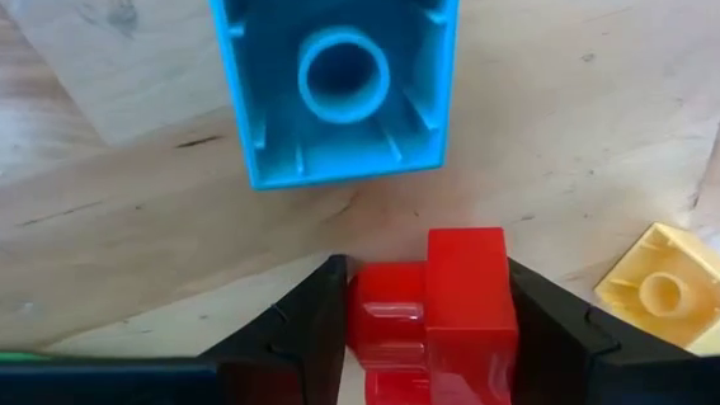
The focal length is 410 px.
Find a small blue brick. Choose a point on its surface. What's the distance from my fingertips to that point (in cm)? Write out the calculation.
Where the fingertips would meet: at (420, 271), depth ~ 11.0 cm
Small blue brick: at (337, 34), depth ~ 5.5 cm
Ahead = object depth - fingertip depth = 5.5 - 11.0 = -5.5 cm
Right of the fingertips ~ -1.6 cm
Down from the fingertips ~ -4.1 cm
Distance = sqrt(ahead**2 + right**2 + down**2) = sqrt((-5.5)**2 + (-1.6)**2 + (-4.1)**2) = 7.0 cm
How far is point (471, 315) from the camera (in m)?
0.079
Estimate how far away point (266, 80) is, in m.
0.062
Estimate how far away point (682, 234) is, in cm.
12.3
